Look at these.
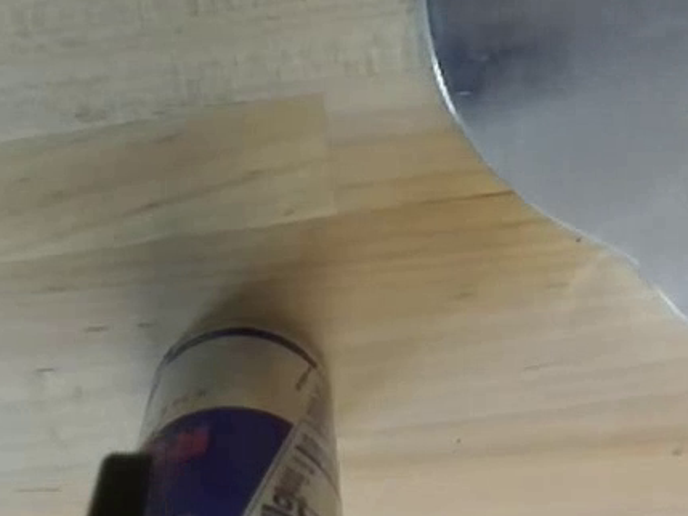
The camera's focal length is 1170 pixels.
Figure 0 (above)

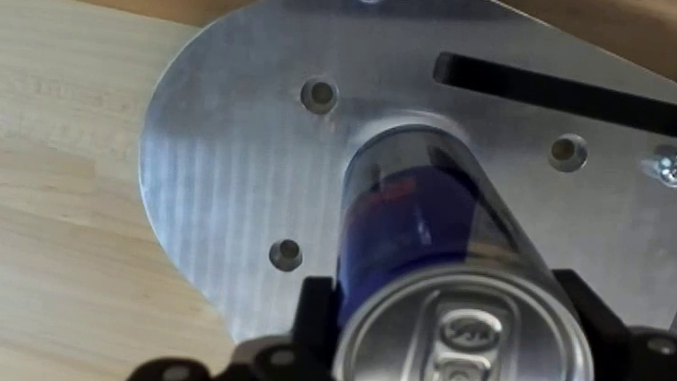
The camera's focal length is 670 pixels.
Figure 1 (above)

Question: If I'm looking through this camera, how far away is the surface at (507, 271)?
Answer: The range from the camera to the surface at (507, 271) is 13.5 centimetres.

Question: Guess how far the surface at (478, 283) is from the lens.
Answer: The distance between the lens and the surface at (478, 283) is 13.5 centimetres.

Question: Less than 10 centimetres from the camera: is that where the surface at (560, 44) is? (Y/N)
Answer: N.

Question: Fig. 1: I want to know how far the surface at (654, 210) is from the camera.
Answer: The distance from the camera to the surface at (654, 210) is 26.9 centimetres.

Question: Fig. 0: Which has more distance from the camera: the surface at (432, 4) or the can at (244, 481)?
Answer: Of the pair the can at (244, 481) and the surface at (432, 4), the one farther out is the surface at (432, 4).

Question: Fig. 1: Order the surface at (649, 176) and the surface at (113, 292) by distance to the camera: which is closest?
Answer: In the depth comparison of the surface at (649, 176) and the surface at (113, 292), the closer one is the surface at (649, 176).

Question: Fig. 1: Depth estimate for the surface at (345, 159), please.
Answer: The depth of the surface at (345, 159) is 27.7 centimetres.

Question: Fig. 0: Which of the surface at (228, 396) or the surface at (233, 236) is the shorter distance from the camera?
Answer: Measured from the camera, the closer of the surface at (228, 396) and the surface at (233, 236) is the surface at (228, 396).

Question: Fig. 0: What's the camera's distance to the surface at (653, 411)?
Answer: Seen from the camera, the surface at (653, 411) lies at a depth of 34.5 centimetres.

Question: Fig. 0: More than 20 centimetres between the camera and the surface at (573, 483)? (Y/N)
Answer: Y.

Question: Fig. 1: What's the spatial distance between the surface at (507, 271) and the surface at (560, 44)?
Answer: The surface at (560, 44) lies at a distance from the surface at (507, 271) of about 15.1 centimetres.

